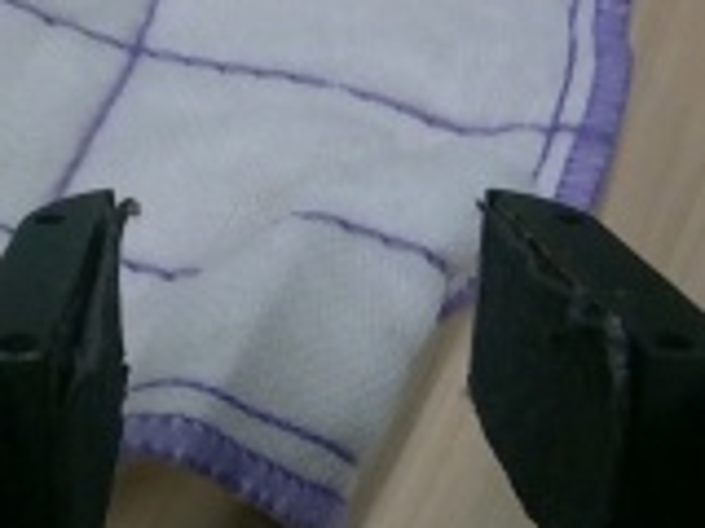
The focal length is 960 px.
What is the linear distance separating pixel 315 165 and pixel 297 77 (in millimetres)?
19

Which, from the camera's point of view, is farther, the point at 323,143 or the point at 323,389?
the point at 323,143

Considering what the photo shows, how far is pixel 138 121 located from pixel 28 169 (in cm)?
2.1

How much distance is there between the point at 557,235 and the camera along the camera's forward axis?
9.2cm

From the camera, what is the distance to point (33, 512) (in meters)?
0.069

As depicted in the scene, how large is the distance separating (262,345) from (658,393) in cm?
8.2

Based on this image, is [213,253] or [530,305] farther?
[213,253]

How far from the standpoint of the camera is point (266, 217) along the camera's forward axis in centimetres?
15.7

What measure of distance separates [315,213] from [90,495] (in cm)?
8.7

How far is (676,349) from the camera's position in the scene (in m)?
0.073

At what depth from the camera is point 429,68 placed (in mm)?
179

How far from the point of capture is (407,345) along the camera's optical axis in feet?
0.497

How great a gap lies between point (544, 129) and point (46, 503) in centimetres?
12.9

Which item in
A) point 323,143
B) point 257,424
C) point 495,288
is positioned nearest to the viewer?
point 495,288

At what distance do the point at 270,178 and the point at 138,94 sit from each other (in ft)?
0.091

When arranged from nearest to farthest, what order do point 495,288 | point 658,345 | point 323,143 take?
point 658,345
point 495,288
point 323,143

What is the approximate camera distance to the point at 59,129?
0.510ft

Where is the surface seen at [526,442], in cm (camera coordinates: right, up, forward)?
(1.5, -1.6, 9.1)

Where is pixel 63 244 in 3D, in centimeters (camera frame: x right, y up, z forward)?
(-2.6, 0.2, 8.5)

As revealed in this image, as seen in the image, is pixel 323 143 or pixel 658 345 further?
pixel 323 143

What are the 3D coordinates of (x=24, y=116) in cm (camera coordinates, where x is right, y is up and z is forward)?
(-5.6, 2.5, 15.5)

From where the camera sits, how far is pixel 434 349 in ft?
0.498

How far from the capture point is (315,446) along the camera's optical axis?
140 mm
